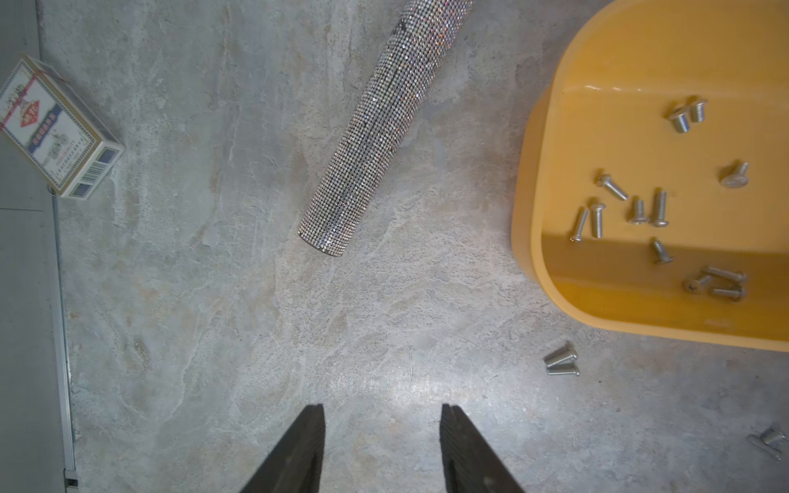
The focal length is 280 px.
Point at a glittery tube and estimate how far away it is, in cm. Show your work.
Pixel: (420, 42)
Endpoints: (358, 105), (406, 130)
Size in pixels = √((406 - 358)² + (130 - 105)²) = 54 px
Physical size ≈ 3.5 cm
Depth = focal length × physical size / size in pixels = 280 × 3.5 / 54 = 18.1 cm
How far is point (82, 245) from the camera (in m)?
0.24
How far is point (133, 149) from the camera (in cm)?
23.0
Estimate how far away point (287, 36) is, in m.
0.21
